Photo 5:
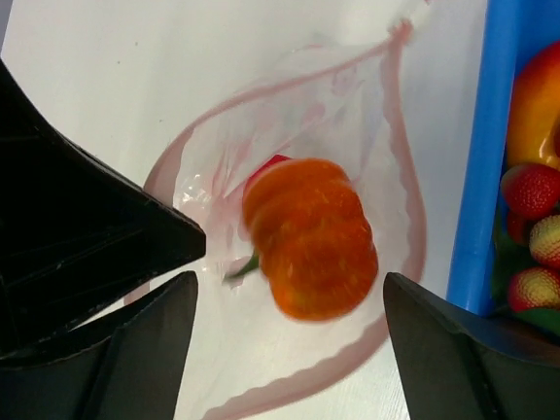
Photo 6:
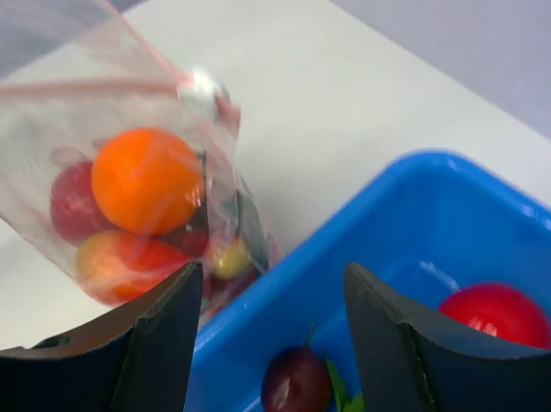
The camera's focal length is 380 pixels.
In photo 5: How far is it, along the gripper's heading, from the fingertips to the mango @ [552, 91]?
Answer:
The mango @ [552, 91] is 6 in ahead.
